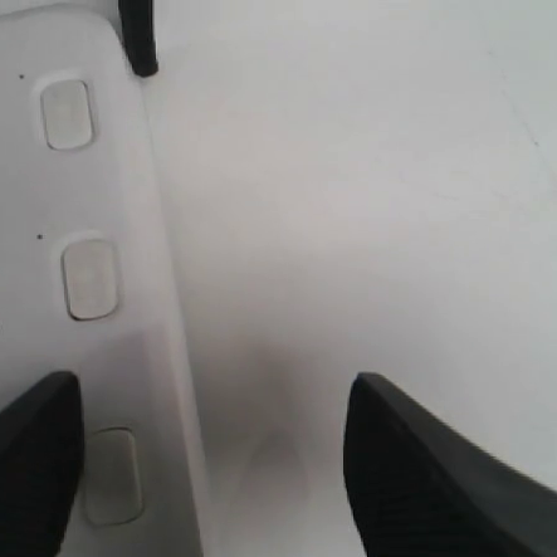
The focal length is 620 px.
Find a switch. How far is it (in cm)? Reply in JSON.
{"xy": [110, 475], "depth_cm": 12.2}
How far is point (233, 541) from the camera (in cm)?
14.4
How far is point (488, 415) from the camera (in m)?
0.146
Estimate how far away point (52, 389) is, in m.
0.106
